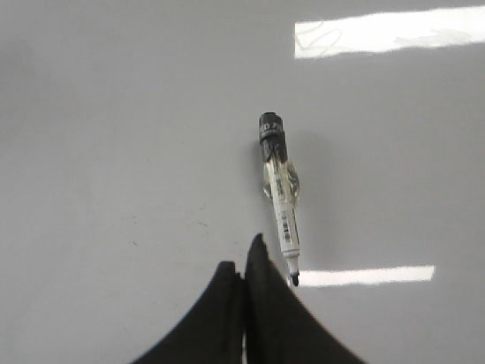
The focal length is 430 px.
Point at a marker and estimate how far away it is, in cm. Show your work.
Position in the image: (281, 185)
Edge pixels: (274, 113), (289, 273)
Size in pixels = sqrt((289 - 274)^2 + (273 - 113)^2) = 161 px
True size: about 12.8 cm
Distance from the camera = focal length * true size / size in pixels = 430 * 12.8 / 161 = 34.2 cm
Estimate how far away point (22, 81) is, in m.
0.394
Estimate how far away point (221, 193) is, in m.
0.361
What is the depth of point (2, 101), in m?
0.391
